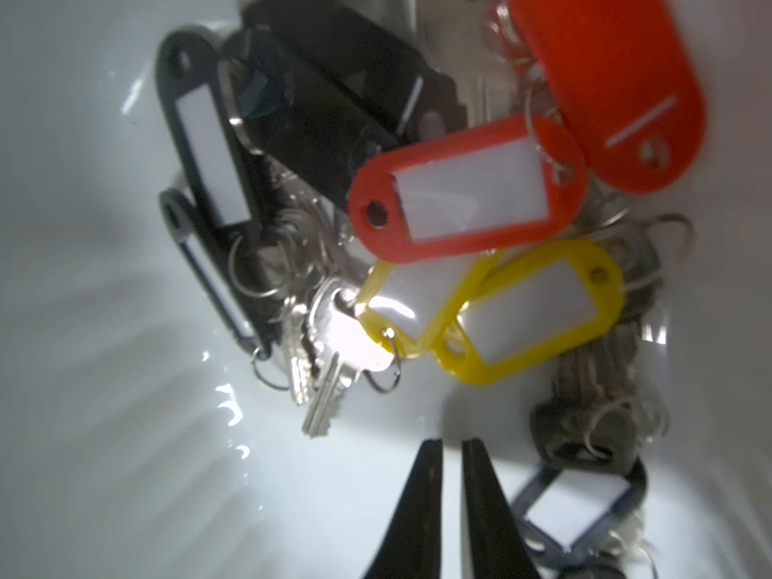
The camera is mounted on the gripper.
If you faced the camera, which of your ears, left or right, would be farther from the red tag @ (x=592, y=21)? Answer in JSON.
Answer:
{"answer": "right"}
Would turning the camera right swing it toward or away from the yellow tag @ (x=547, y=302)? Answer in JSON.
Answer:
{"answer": "toward"}
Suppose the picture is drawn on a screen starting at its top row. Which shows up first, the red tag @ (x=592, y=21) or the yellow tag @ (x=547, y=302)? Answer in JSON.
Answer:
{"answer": "the red tag"}
